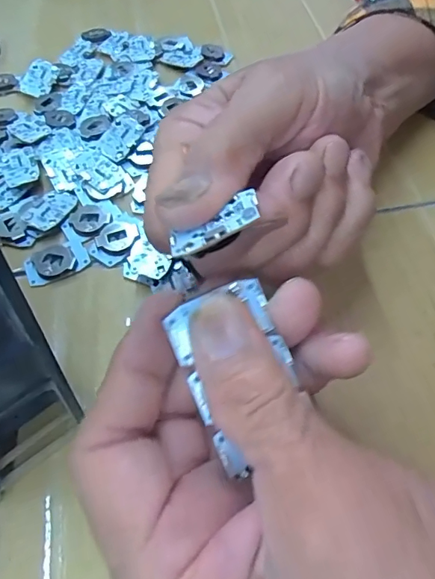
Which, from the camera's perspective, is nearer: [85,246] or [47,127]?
[85,246]

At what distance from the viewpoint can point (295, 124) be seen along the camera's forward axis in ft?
0.516

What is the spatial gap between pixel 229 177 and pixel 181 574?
0.102m

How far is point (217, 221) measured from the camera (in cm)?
13.9

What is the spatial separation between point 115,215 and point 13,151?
78mm

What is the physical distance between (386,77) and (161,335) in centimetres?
16.6

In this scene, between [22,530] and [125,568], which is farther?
[22,530]

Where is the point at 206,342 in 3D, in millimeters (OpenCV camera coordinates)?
(-3, 14, 133)

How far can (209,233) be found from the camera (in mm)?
135

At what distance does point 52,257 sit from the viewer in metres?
0.228

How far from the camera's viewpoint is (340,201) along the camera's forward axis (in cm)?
16.3

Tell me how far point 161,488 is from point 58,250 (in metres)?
0.143

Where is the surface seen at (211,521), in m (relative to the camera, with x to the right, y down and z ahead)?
(-0.001, 0.053, 0.117)

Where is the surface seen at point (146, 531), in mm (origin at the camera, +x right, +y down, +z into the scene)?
(-16, 54, 115)

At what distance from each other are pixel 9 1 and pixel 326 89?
390 millimetres

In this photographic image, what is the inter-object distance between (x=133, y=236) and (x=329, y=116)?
0.115 metres

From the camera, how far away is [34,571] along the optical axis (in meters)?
0.171

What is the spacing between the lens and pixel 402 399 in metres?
0.193

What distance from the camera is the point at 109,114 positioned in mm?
278

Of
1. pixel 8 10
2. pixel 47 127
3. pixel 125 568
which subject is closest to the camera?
pixel 125 568

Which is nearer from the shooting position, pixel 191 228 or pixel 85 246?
pixel 191 228

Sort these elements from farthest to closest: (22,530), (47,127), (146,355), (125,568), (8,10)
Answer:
(8,10)
(47,127)
(22,530)
(146,355)
(125,568)

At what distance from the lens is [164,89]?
0.961ft
